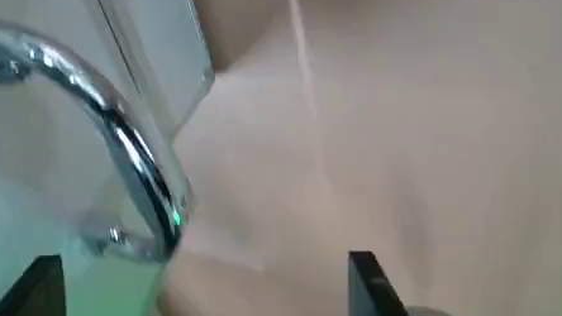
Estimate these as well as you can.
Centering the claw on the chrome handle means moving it 2.5 inches left and 2.6 inches up.
